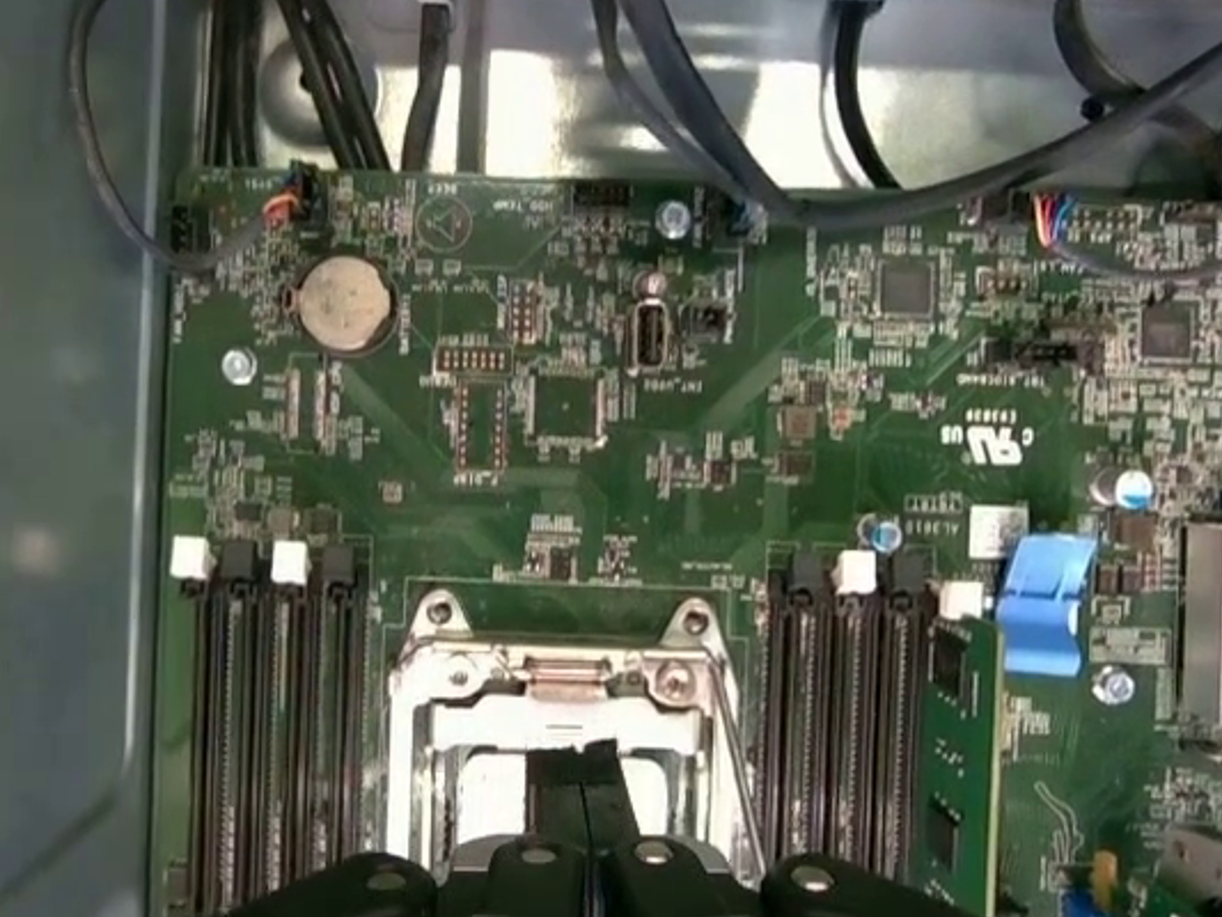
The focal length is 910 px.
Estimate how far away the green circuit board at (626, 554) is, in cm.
19.5
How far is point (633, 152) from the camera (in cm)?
21.4
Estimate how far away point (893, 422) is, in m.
0.199
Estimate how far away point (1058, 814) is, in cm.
19.8
